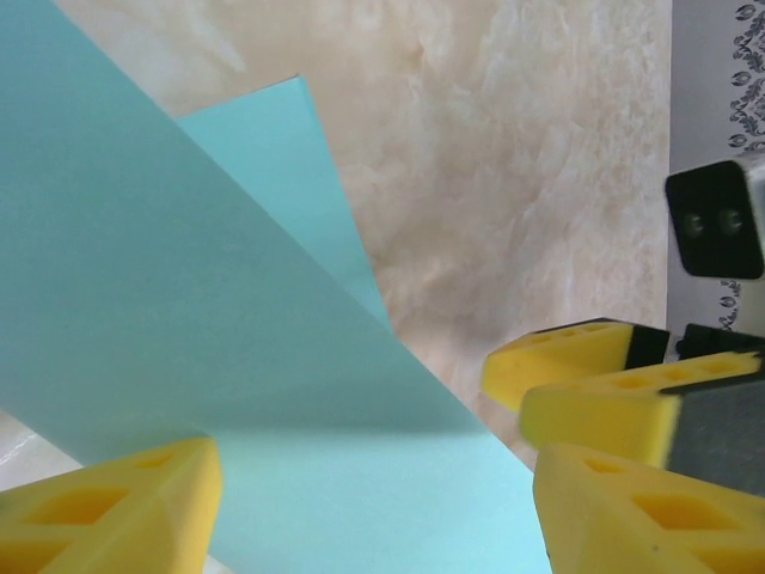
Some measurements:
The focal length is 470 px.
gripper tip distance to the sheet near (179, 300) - 0.049 m.
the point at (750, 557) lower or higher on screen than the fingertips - Lower.
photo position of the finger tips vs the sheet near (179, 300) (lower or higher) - Lower.
